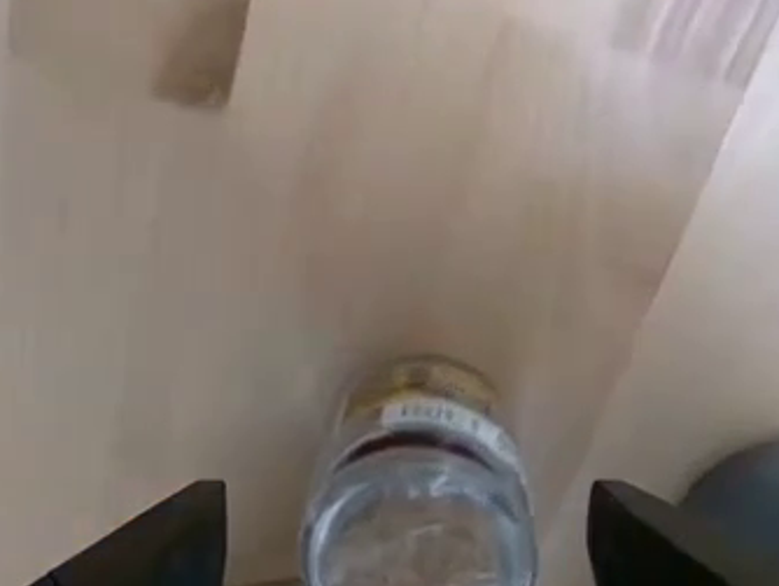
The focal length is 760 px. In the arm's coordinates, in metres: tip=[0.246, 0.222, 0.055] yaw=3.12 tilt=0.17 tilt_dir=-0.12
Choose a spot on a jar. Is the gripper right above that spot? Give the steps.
Jar: pixel (418, 531)
Spot straight below the gripper: (417, 473)
Offset right in the image ≈ 0.001 m
Offset up in the image ≈ -0.008 m
Image right, in the arm's axes = (cos(yaw), sin(yaw)) = (cos(3.12), sin(3.12)) = (-1.000, 0.022)
Image up, in the arm's axes = (-sin(yaw), cos(yaw)) = (-0.022, -1.000)
Move = offset right × image right + offset up × image up = 0.001 × (-1.000, 0.022) + (-0.008) × (-0.022, -1.000) = (-0.001, 0.008) m
New position = tip + move = (0.246, 0.222) + (-0.001, 0.008) = (0.245, 0.230) m
Distance to move = √((-0.001)² + 0.008²) = 0.008 m
Lined up (within 0.02 m)? 0.008 < 0.02, so yes
